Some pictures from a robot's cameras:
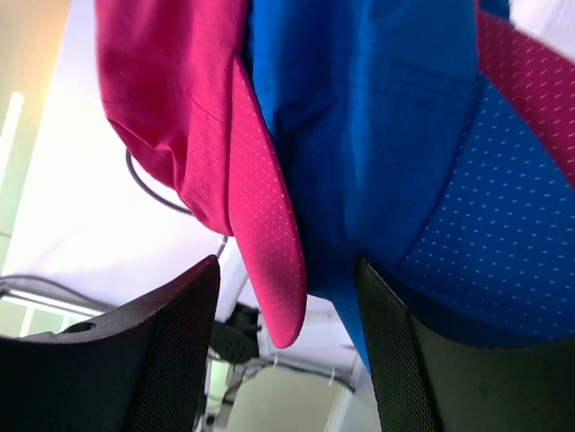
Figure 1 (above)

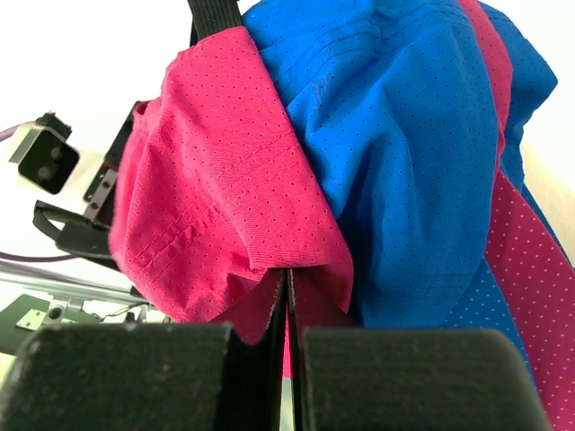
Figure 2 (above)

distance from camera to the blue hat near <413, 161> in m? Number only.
0.118
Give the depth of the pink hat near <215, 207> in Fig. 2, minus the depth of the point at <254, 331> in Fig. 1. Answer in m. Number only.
-0.467
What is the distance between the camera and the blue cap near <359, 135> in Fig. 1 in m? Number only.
0.131
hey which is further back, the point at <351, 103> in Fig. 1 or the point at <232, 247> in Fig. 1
point at <232, 247> in Fig. 1
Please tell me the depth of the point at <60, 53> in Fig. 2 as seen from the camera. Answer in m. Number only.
0.638
